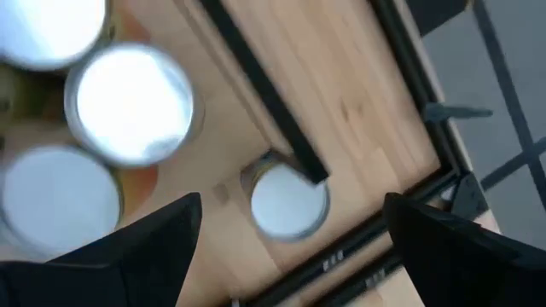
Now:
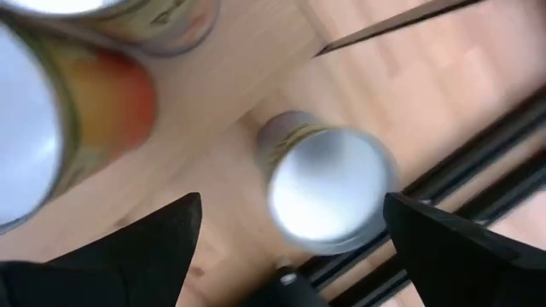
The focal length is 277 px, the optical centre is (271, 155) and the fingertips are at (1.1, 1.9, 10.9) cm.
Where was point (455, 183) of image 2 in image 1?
[358, 247]
